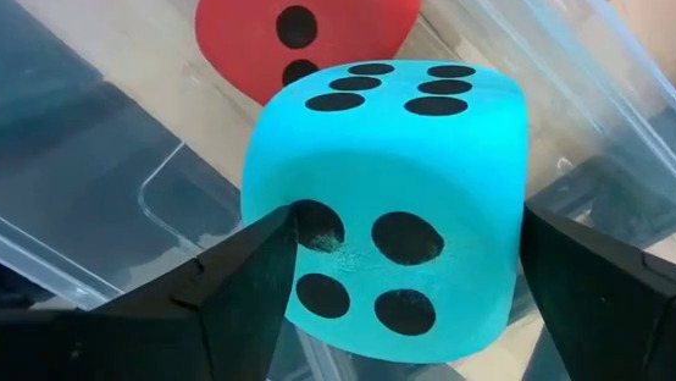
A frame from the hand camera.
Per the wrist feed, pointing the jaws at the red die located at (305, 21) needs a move up.
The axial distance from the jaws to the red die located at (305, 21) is 80 mm.
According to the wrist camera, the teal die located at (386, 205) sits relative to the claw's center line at 10 mm up.
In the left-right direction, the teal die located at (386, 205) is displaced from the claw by 8 mm to the left.
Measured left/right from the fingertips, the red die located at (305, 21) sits 41 mm to the left.
